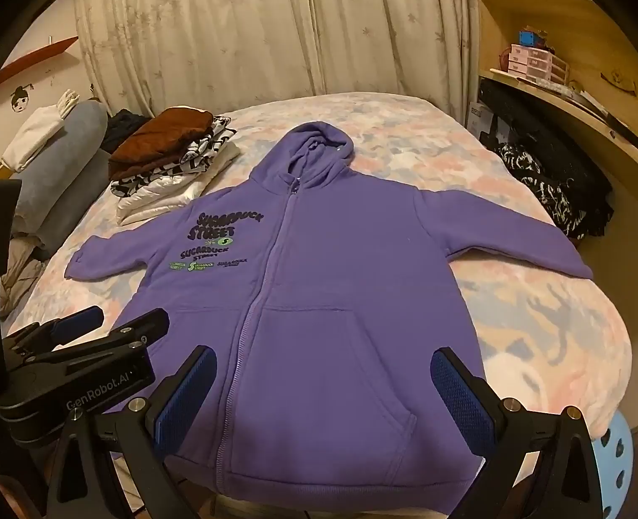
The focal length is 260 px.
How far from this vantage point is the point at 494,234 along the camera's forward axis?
11.90 inches

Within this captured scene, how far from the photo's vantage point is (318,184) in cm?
44.6

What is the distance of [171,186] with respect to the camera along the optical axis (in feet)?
1.677

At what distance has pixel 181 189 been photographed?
1.737ft

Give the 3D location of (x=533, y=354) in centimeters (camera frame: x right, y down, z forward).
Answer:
(24.2, 10.0, 20.0)

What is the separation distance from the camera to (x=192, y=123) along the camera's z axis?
0.533m

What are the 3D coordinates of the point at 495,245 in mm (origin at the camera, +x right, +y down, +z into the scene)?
(240, -24, 292)

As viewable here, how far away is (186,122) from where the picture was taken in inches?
21.02

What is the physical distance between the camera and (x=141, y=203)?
0.533m

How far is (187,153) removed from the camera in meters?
0.490

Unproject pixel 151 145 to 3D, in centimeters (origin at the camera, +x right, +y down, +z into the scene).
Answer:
(-40.7, -28.9, 49.0)

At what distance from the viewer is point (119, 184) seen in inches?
19.94
